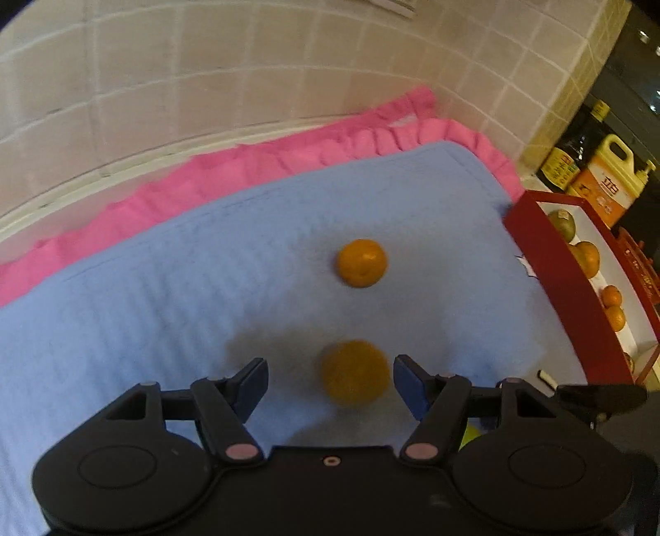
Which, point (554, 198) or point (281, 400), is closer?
point (281, 400)

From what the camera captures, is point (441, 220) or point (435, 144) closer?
point (441, 220)

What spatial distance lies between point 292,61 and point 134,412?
33.0 centimetres

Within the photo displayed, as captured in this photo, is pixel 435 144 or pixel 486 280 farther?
pixel 435 144

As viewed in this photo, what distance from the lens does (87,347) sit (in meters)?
0.153

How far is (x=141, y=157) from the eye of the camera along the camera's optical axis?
236 mm

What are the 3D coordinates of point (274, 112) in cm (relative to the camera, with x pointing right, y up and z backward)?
(-6.4, 19.2, -30.3)

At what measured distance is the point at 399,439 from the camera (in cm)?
18.1

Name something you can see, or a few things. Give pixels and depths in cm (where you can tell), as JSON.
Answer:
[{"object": "larger orange", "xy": [354, 377], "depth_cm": 17.2}, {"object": "tiled wall", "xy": [165, 82], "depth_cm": 19.5}, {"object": "dark bottle", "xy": [571, 158], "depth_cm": 45.4}, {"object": "orange jug", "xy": [606, 181]}]

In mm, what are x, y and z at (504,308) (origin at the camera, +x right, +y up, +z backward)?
(182, -27, -282)

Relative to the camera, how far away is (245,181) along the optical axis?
10.90 inches

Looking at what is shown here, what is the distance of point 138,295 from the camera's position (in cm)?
18.7

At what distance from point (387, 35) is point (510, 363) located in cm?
40.1

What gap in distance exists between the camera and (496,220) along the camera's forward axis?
0.380 meters

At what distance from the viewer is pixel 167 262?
208 mm

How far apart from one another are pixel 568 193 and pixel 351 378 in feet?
2.180

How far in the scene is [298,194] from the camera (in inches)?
11.39

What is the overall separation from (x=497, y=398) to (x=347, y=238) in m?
0.211
